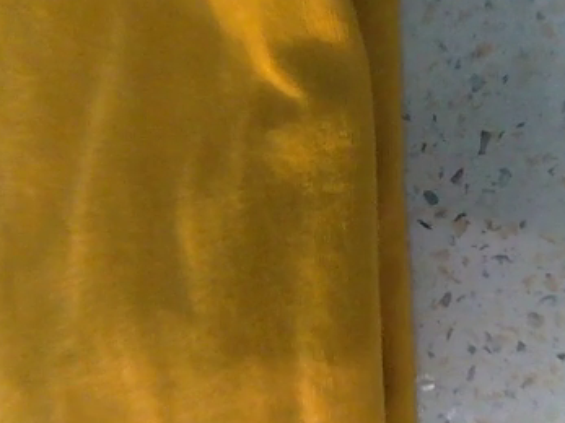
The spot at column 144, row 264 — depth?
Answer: Approx. 5 inches.
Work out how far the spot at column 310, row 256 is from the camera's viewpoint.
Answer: Approx. 5 inches.
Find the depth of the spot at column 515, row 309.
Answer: Approx. 5 inches.
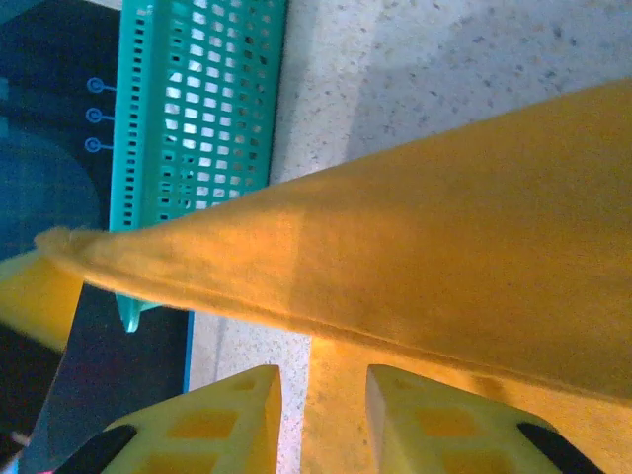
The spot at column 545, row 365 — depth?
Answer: Approx. 4 inches.
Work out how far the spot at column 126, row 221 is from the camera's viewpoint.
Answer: Approx. 10 inches.
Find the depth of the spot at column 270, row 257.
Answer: Approx. 5 inches.
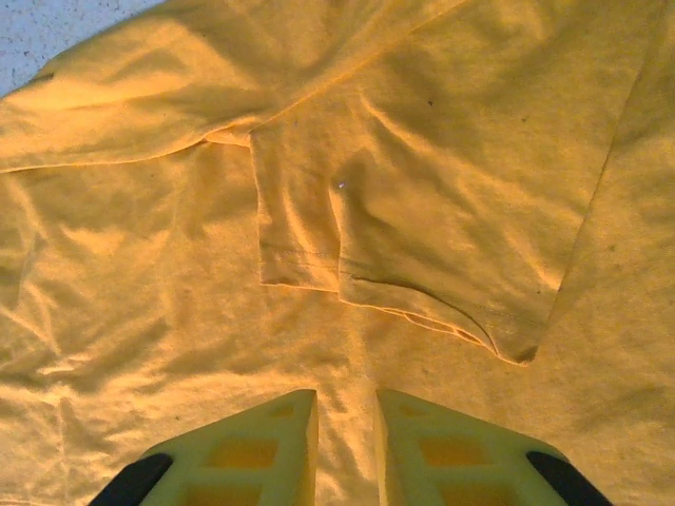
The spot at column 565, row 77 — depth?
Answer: Approx. 7 inches.
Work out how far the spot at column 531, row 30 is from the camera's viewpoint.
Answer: Approx. 7 inches.
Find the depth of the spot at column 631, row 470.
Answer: Approx. 7 inches.
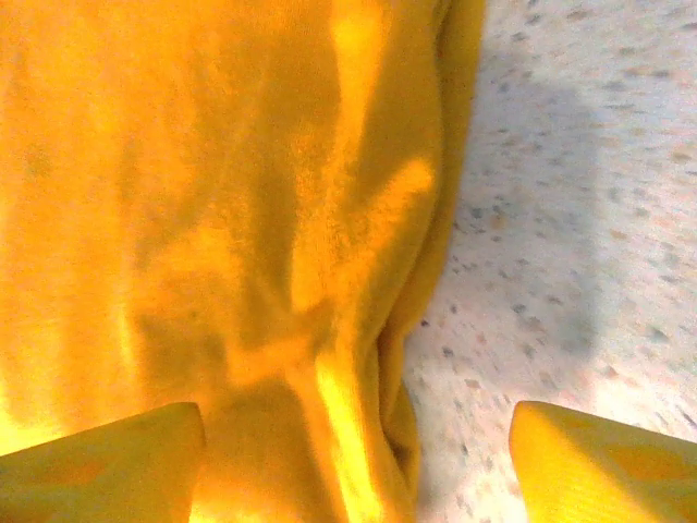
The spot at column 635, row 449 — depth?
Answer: Approx. 3 inches.
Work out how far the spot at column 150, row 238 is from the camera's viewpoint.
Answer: Approx. 5 inches.
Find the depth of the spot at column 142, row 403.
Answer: Approx. 5 inches.
